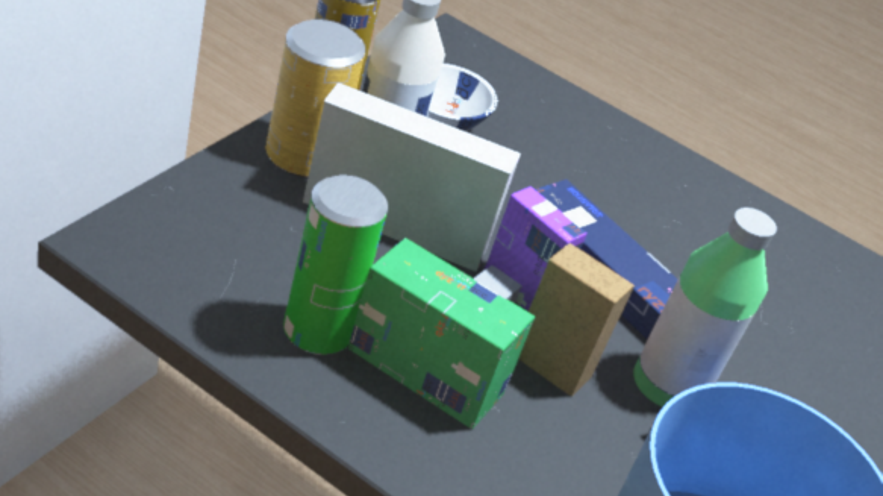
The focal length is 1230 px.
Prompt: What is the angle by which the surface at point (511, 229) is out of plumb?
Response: 0°

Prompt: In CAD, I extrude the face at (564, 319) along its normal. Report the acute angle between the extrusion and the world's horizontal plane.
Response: 0°

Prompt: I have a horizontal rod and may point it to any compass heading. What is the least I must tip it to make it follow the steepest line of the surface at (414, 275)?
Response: 0°

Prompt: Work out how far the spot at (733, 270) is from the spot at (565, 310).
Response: 0.12 metres

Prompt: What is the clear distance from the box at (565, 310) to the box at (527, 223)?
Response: 0.02 metres

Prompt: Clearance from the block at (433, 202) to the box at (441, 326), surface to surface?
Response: 0.10 metres

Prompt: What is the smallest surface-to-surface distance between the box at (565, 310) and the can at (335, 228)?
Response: 0.13 metres

